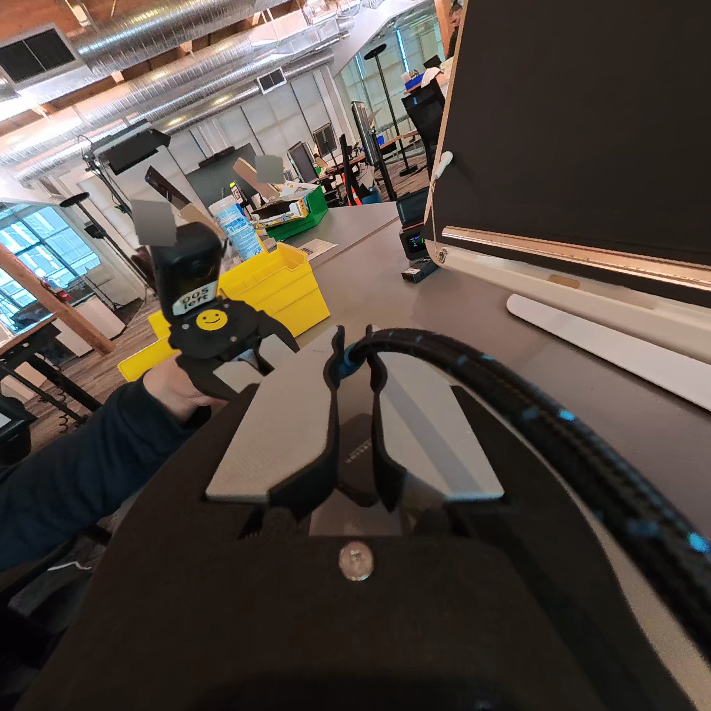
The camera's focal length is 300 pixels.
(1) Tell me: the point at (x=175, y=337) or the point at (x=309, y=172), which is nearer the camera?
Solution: The point at (x=175, y=337).
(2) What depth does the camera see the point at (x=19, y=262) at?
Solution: 3.87 metres.
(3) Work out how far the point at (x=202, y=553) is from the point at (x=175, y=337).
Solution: 0.23 metres.
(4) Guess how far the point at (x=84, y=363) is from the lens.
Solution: 4.71 metres.
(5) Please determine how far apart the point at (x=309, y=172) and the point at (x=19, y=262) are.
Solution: 4.14 metres.
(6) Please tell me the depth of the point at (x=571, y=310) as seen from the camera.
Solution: 0.15 metres.
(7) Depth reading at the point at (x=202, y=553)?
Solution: 0.05 metres.
